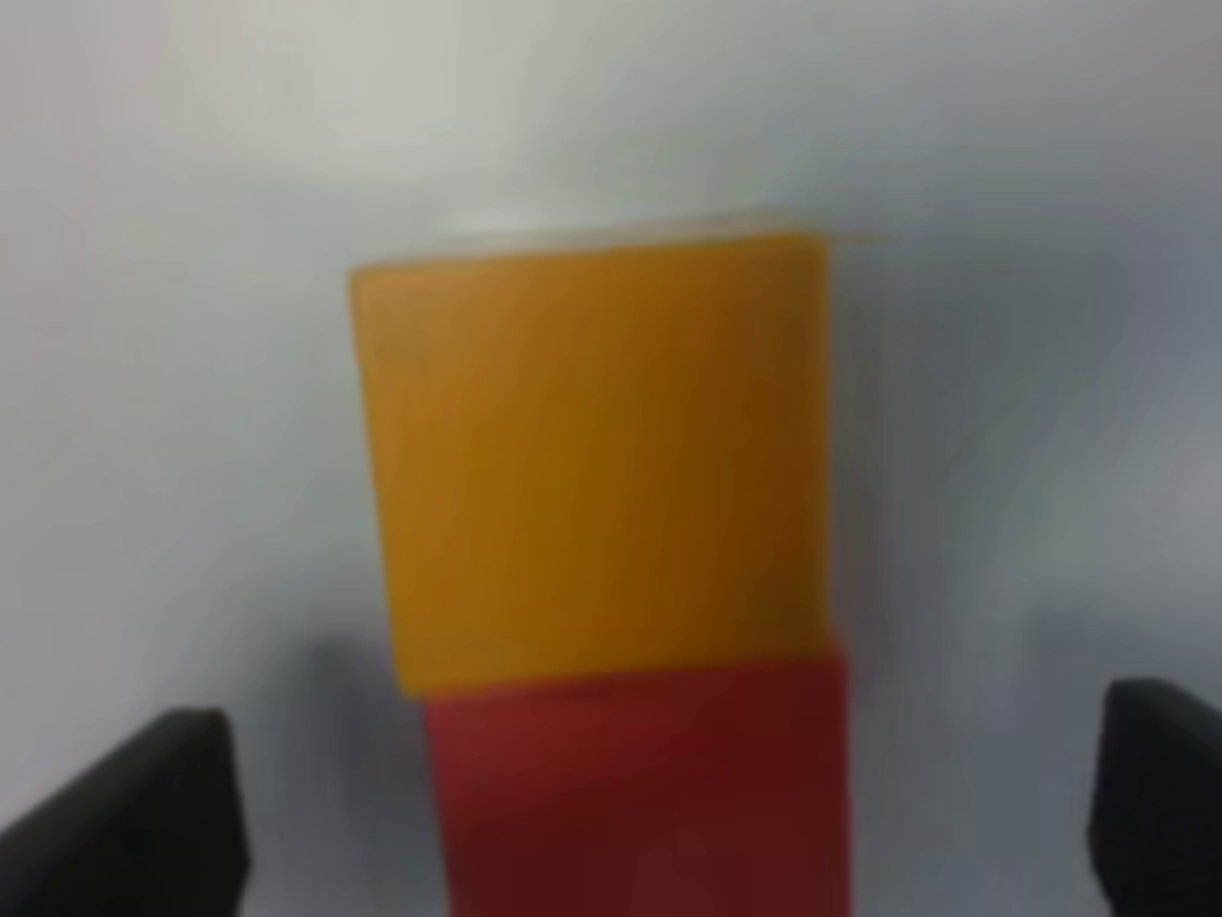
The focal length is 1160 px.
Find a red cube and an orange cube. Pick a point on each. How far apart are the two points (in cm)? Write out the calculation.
Red cube: at (642, 784), depth ≈ 11.6 cm
Orange cube: at (602, 459), depth ≈ 10.5 cm
Difference across the image ≈ 3.2 cm
Depth difference = 11.6 - 10.5 = 1.1 cm
Straight-line distance = sqrt(difference across the image^2 + depth difference^2) = sqrt(3.2^2 + 1.1^2) = 3.4 cm
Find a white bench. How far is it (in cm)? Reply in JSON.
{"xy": [172, 289], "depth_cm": 13.5}
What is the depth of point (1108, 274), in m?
0.140
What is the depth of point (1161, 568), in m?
0.149
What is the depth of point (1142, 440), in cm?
14.6
